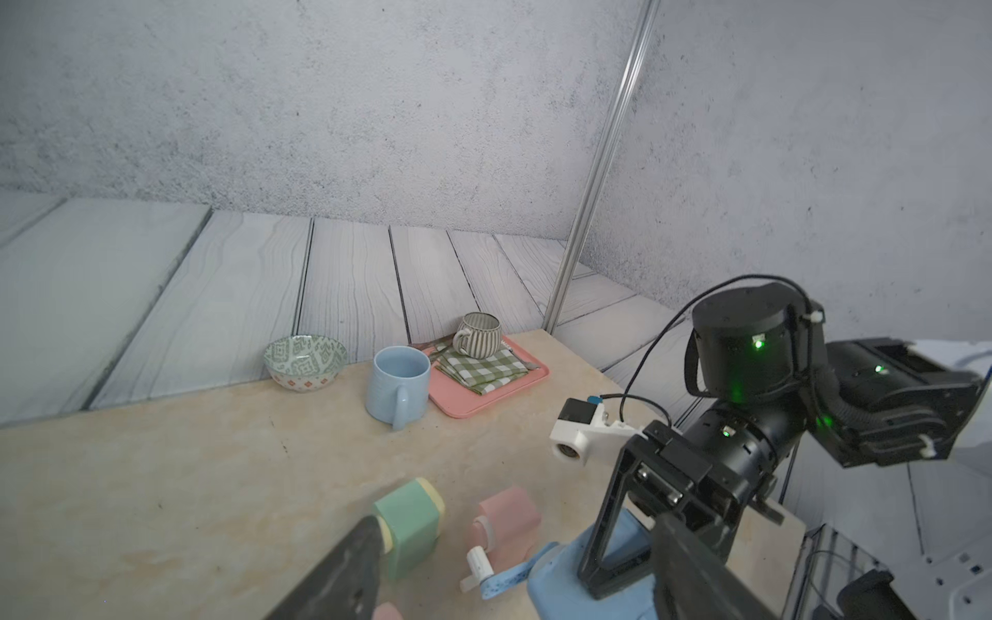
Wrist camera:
how far the large pink sharpener seen at 508,541 from gripper fingers
Use a full sentence.
Answer:
The gap from the gripper tips to the large pink sharpener seen at 508,541 is around 320mm.
